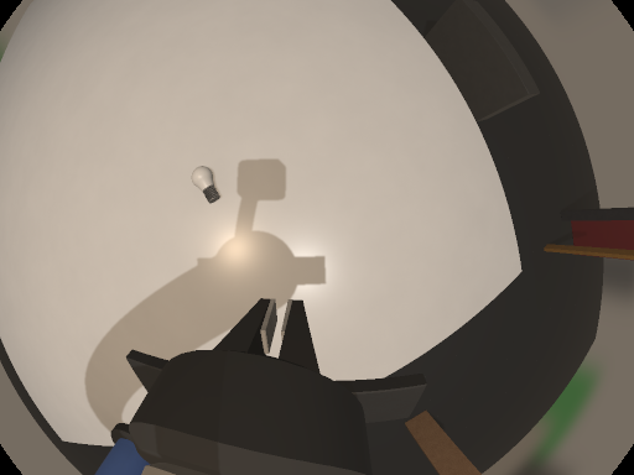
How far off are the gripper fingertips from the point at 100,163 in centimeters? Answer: 25.9
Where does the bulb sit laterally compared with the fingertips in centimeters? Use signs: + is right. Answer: -7.6
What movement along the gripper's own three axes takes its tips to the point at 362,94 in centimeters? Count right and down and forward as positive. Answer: [6.4, -15.3, 14.3]
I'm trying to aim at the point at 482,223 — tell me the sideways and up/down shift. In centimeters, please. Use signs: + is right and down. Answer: [21.8, -1.9]
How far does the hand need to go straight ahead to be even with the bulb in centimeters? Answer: 7.8
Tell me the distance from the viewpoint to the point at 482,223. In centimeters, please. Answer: 23.7
